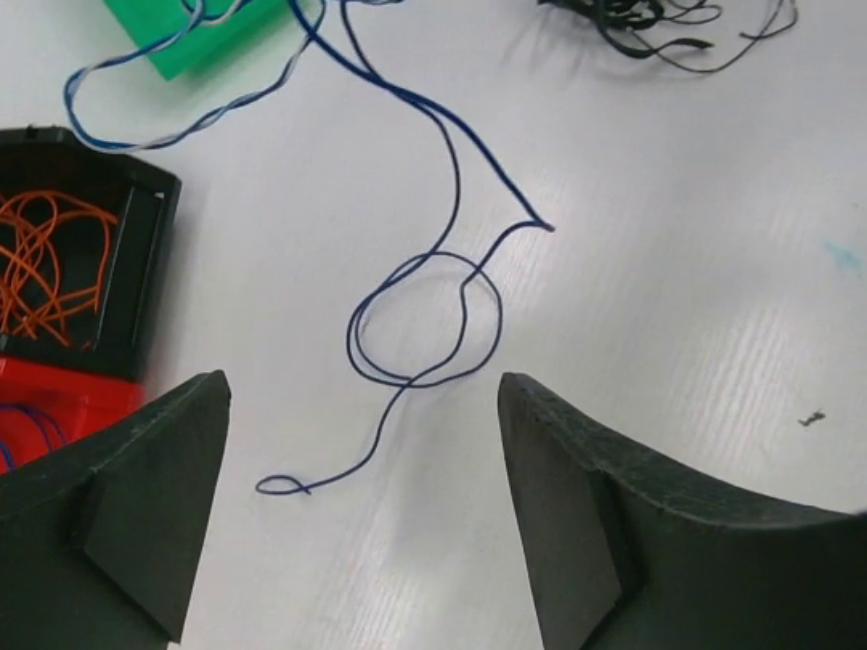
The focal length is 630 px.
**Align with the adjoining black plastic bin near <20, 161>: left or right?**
Left.

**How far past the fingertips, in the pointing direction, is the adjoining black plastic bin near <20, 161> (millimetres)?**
193 millimetres.

